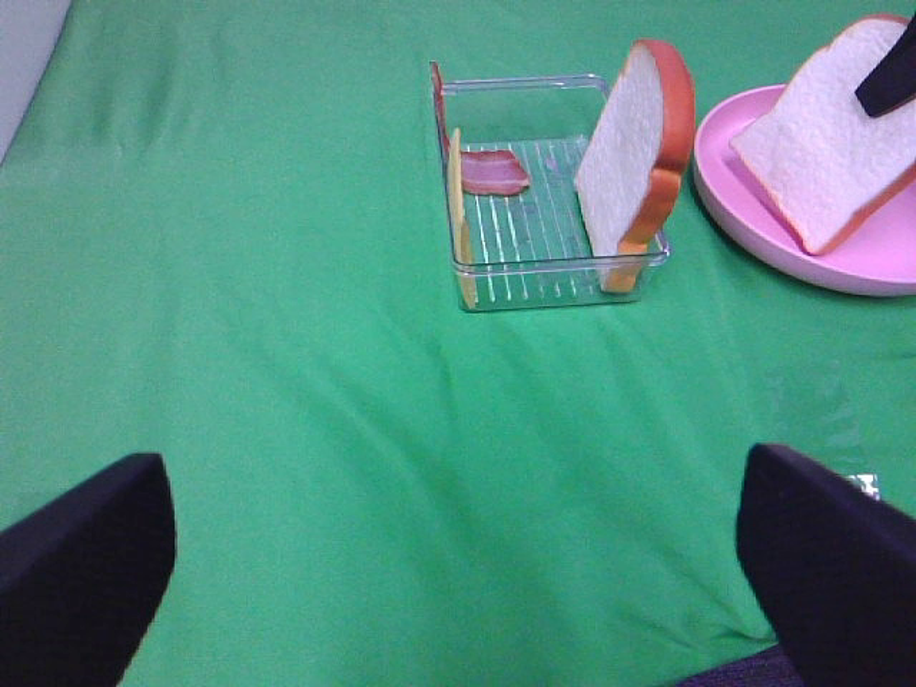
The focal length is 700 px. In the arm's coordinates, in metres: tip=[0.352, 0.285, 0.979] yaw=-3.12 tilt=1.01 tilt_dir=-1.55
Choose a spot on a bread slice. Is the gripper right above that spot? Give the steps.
Bread slice: at (827, 163)
Where the gripper would land: below the image
Gap right in the image ≈ 0.252 m
Gap up in the image ≈ 0.315 m
Image right, in the arm's axes = (cos(yaw), sin(yaw)) = (cos(-3.12), sin(-3.12)) = (-1.000, -0.022)
Image up, in the arm's axes = (-sin(yaw), cos(yaw)) = (0.022, -1.000)
Move = gap right × image right + gap up × image up = 0.252 × (-1.000, -0.022) + 0.315 × (0.022, -1.000) = (-0.245, -0.321) m
Target = tip + move = (0.352, 0.285) + (-0.245, -0.321) = (0.107, -0.036) m
Length of the move = √((-0.245)² + (-0.321)²) = 0.404 m
Lined up (within 0.02 m)? 0.404 ≥ 0.02, so no
